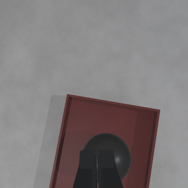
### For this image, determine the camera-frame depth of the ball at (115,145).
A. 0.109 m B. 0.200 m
B.

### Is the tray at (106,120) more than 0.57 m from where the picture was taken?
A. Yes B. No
B.

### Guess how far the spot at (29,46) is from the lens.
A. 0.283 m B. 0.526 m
A.

